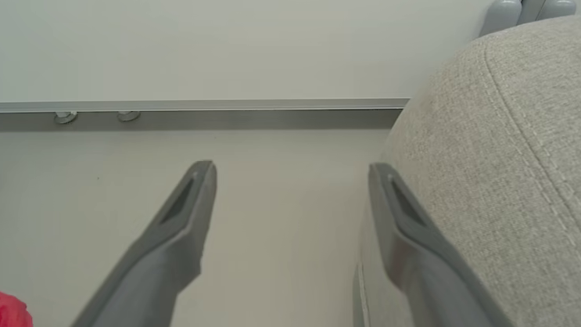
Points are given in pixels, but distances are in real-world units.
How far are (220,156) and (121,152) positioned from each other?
6.35 inches

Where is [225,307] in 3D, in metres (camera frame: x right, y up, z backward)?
(-0.075, -0.166, -0.447)

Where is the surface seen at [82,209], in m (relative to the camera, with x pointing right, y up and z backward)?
(-0.297, -0.066, -0.539)

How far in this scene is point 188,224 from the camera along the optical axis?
0.085 m

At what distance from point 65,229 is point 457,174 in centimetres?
51.6

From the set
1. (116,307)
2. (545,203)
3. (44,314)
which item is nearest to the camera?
(116,307)

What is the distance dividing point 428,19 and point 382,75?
0.319 feet

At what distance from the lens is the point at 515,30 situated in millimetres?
229

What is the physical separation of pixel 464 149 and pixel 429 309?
5.53 inches

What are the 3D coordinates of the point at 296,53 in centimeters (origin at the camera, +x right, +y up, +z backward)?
(0.9, 15.1, -52.1)

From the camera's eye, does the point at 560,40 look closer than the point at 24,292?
Yes

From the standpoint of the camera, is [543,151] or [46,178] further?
[46,178]

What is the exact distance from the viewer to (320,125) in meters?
0.646

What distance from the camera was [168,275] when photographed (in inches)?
3.11

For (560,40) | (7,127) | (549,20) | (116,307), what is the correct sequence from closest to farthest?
(116,307) → (560,40) → (549,20) → (7,127)

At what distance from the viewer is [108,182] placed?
57.0cm

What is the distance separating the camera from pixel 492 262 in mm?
158

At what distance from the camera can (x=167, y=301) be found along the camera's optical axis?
7.8cm

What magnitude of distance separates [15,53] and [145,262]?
0.589 m

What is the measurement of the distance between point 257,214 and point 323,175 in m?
0.117

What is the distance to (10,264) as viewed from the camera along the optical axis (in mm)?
482

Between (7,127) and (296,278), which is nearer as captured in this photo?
(296,278)

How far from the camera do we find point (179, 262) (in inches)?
3.31
